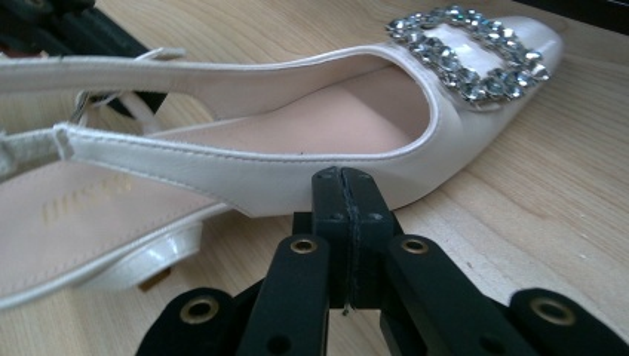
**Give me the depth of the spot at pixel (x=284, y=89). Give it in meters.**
0.147 meters

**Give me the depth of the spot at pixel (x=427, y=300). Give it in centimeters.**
5.5 centimeters

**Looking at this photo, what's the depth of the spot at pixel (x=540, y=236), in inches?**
4.8 inches

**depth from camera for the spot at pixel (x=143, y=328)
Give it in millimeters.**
146 millimeters

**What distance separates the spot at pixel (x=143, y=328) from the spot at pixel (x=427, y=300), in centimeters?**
14.1 centimeters

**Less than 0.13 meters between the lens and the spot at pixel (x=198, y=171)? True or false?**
true

